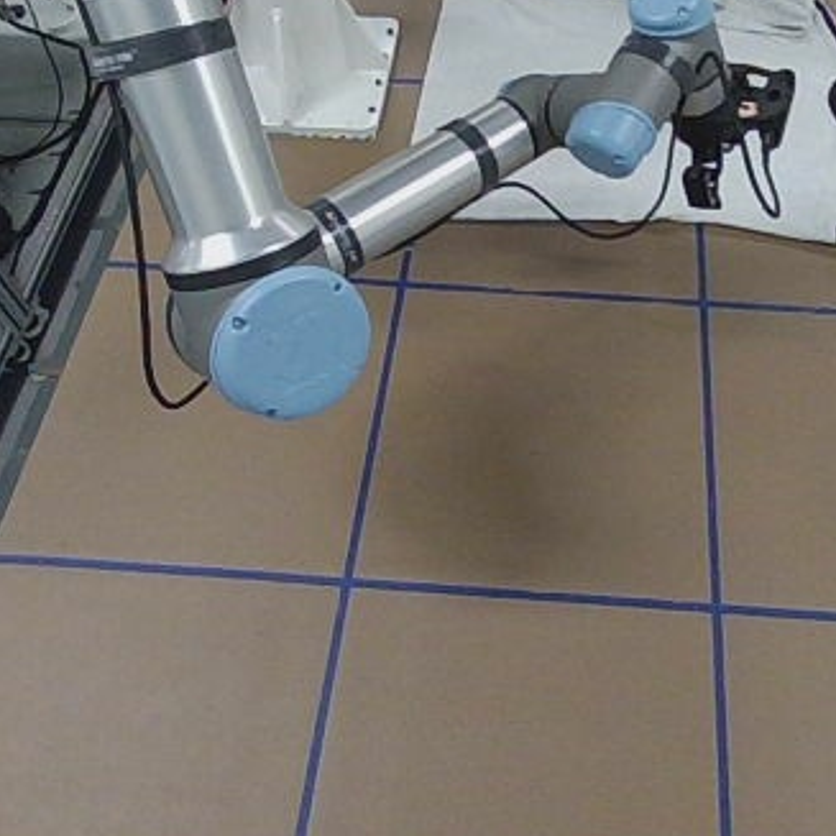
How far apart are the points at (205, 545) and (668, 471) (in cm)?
53.0
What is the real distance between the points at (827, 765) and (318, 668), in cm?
51.6
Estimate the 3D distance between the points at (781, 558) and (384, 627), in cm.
43.6
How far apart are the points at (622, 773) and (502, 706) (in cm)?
13.2
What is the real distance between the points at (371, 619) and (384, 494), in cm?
14.4
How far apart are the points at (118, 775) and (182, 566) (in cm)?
21.0
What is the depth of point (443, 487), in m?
1.088
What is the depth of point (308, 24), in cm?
134.6
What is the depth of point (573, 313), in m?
1.230
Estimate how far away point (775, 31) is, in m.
1.584
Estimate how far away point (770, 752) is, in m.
0.928
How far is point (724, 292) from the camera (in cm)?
125.2
